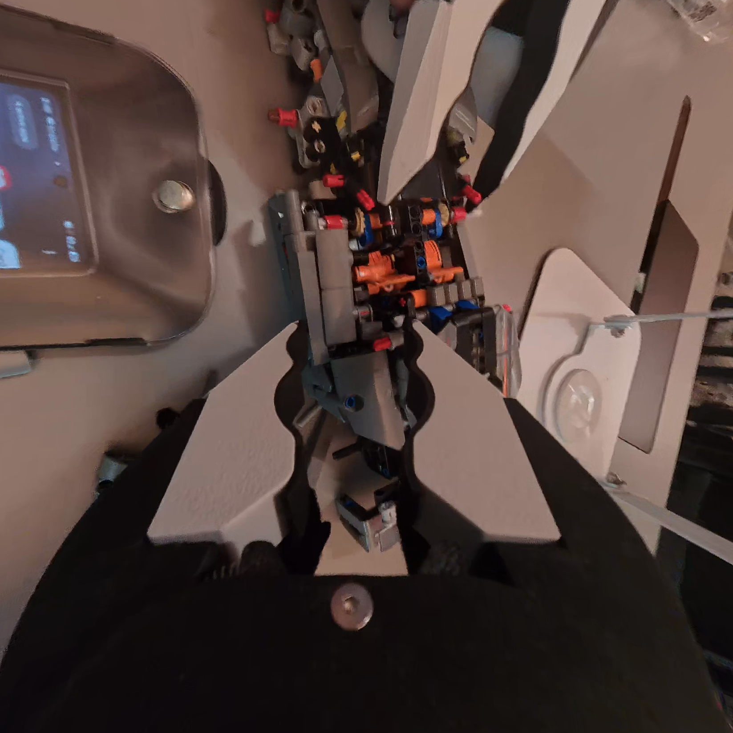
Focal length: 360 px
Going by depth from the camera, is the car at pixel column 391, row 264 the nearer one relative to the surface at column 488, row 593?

no

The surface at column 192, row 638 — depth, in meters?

0.046

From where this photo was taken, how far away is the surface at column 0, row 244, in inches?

4.4

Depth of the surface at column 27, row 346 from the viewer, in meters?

0.122

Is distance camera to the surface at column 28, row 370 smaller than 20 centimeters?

yes

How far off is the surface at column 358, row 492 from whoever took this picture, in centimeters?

21.1

